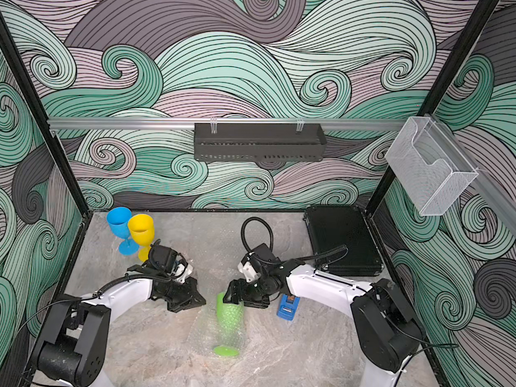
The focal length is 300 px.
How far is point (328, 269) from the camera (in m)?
0.997
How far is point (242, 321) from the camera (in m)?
0.881
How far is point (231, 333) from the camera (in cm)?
84.2
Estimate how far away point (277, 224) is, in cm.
119.9
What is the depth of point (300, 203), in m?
1.255
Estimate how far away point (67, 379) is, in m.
0.454
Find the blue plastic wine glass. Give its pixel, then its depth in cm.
(117, 217), 99.2 cm
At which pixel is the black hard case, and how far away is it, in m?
(343, 244), 0.632 m
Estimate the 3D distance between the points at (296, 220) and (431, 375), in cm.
65.0
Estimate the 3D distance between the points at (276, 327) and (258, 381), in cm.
16.8
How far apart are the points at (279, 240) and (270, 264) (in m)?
0.420
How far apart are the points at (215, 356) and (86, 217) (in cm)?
80.0
